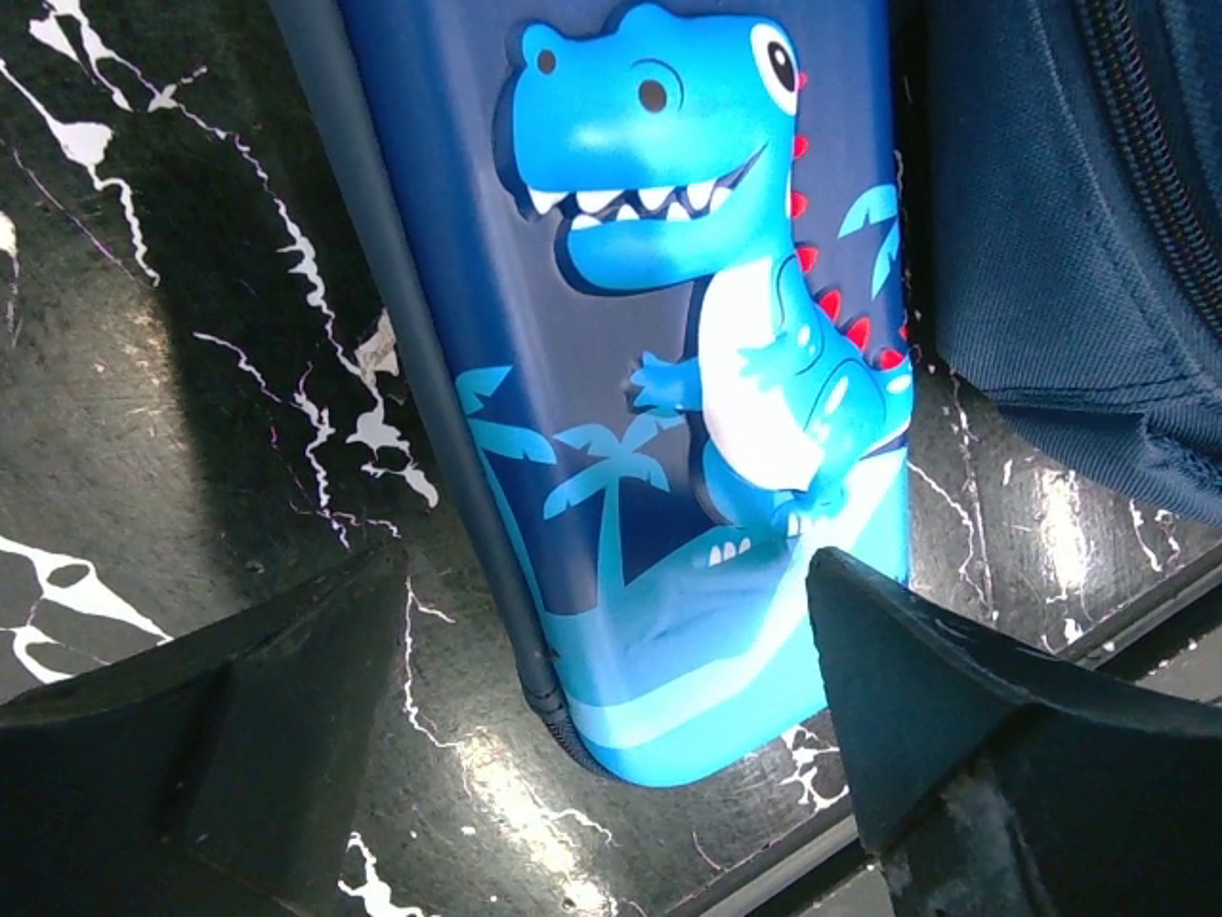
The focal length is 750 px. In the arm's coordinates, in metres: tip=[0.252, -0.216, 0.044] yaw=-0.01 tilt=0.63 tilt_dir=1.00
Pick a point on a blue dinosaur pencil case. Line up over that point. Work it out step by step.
Blue dinosaur pencil case: at (625, 211)
Where the gripper would land: (604, 562)
Offset right in the picture ≈ -0.003 m
Offset up in the picture ≈ 0.067 m
Picture right, in the arm's axes = (cos(yaw), sin(yaw)) = (cos(-0.01), sin(-0.01)) = (1.000, -0.010)
Picture up, in the arm's axes = (-sin(yaw), cos(yaw)) = (0.010, 1.000)
Move = offset right * picture right + offset up * picture up = -0.003 * (1.000, -0.010) + 0.067 * (0.010, 1.000) = (-0.002, 0.067) m
New position = tip + move = (0.252, -0.216) + (-0.002, 0.067) = (0.250, -0.149) m
Length of the move = sqrt((-0.002)^2 + 0.067^2) = 0.067 m
Lined up to begin with (within 0.02 m)? 0.067 >= 0.02, so no
